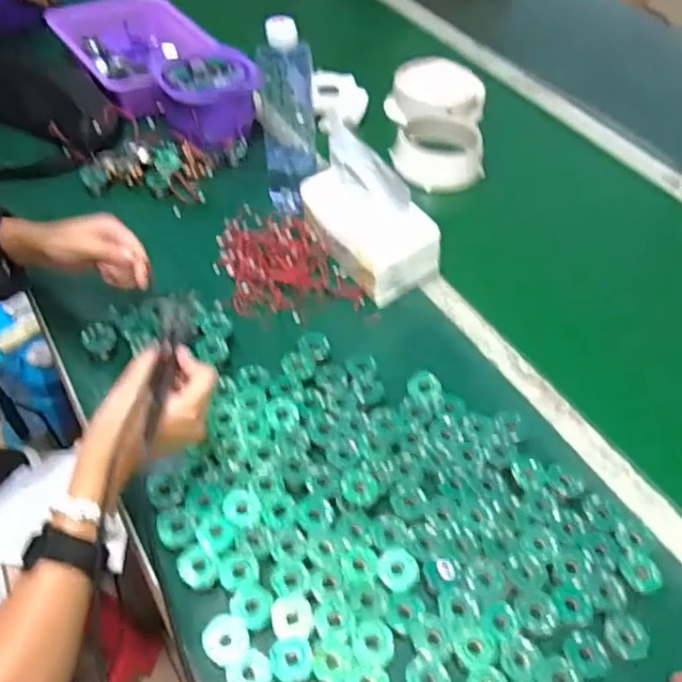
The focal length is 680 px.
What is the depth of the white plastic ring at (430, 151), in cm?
96.4
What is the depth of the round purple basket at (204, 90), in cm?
95.8
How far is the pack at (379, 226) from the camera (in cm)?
75.5
